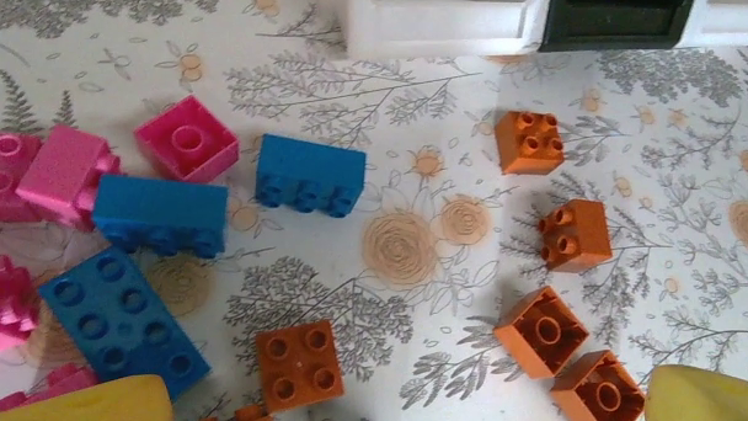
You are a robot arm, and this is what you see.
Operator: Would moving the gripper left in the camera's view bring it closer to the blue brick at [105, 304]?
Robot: yes
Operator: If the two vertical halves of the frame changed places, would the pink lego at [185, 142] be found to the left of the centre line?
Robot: no
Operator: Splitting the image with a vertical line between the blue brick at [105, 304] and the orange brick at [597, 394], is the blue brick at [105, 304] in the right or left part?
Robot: left
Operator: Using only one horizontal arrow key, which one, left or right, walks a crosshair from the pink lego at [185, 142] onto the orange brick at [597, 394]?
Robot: right
